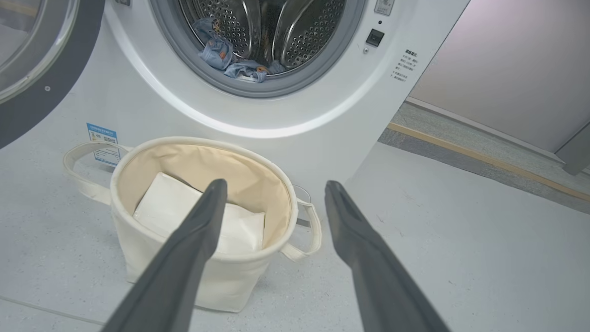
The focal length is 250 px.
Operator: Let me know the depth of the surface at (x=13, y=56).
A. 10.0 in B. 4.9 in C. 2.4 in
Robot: A. 10.0 in
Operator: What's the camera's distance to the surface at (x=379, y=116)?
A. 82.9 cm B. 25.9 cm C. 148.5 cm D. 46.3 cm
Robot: D. 46.3 cm
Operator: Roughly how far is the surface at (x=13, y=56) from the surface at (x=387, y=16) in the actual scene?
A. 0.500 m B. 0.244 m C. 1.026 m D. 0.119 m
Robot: A. 0.500 m
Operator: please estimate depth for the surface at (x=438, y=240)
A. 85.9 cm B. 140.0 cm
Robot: A. 85.9 cm
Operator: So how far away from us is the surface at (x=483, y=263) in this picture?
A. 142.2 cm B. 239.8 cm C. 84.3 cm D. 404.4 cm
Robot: C. 84.3 cm
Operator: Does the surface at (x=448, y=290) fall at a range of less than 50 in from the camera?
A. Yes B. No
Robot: A. Yes
